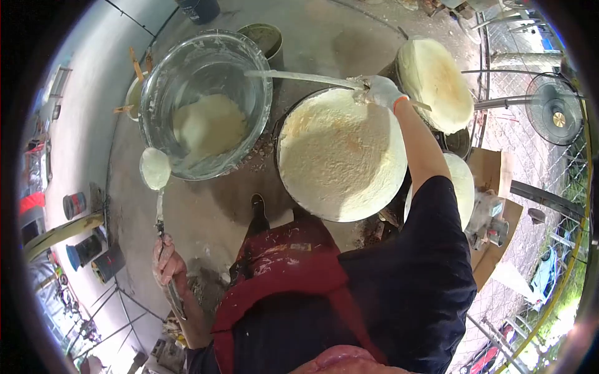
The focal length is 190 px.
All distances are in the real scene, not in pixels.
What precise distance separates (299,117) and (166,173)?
0.350 m

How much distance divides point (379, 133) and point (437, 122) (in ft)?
0.830

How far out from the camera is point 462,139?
1.007m

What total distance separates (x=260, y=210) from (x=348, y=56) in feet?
3.971

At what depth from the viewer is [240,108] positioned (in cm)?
67.2

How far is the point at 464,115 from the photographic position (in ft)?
1.786

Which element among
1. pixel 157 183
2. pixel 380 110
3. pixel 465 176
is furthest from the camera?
pixel 465 176

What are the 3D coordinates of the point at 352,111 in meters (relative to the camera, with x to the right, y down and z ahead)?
(0.109, -0.243, 0.485)

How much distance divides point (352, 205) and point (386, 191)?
0.120m

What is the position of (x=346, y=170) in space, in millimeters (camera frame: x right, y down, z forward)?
(92, -78, 519)

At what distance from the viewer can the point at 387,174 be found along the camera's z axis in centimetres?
54.3

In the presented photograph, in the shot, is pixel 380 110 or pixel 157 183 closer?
pixel 157 183

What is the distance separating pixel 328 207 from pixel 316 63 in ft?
3.565

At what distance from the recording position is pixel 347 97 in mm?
472

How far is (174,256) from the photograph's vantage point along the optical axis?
253 mm

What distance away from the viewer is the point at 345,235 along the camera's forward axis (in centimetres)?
149.0

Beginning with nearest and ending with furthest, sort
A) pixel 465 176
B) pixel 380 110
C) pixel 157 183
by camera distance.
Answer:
pixel 157 183
pixel 380 110
pixel 465 176

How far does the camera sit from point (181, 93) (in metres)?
0.580

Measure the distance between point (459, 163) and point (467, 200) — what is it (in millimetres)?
163

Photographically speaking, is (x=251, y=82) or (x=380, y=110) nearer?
(x=380, y=110)

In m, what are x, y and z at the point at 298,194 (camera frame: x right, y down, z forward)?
(-0.038, -0.012, 0.523)

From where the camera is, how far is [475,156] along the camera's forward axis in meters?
1.346
